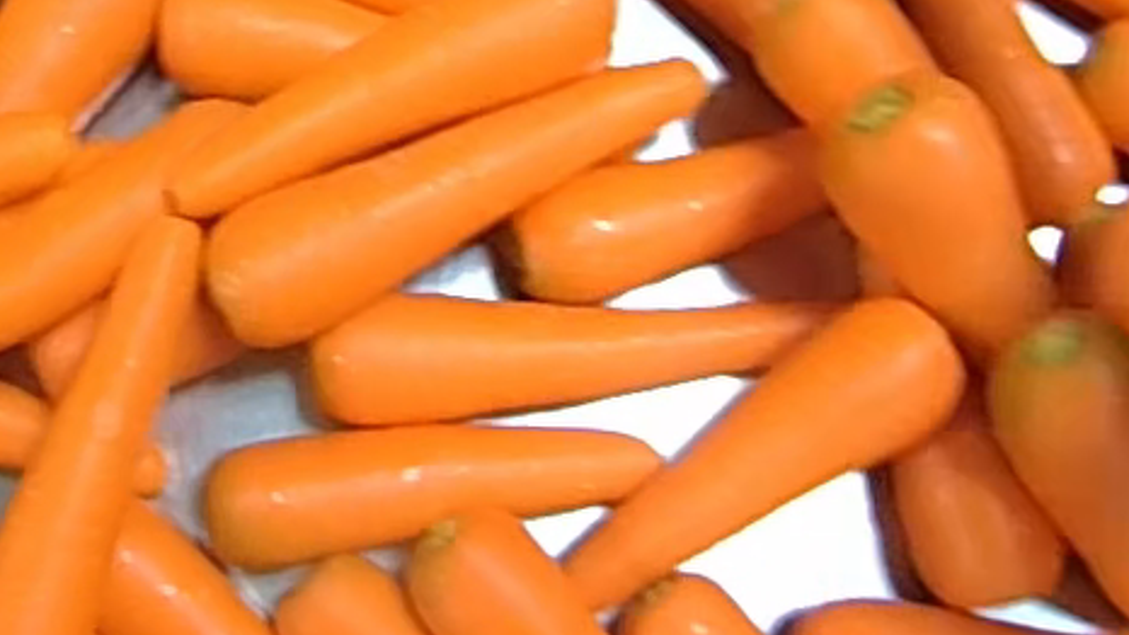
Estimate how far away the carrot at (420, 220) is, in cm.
47.9
